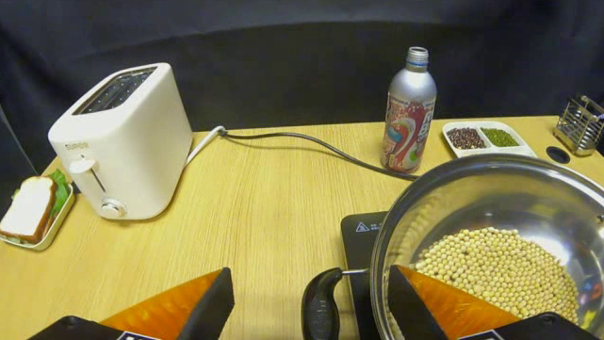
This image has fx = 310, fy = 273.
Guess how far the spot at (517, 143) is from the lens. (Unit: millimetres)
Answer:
About 409 millimetres.
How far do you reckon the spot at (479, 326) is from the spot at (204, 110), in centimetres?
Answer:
roughly 58.9 centimetres
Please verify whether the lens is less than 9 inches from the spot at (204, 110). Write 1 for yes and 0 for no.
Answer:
0
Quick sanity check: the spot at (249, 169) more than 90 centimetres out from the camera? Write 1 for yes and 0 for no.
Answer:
0
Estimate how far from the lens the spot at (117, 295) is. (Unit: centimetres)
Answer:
I'd estimate 26.6 centimetres.
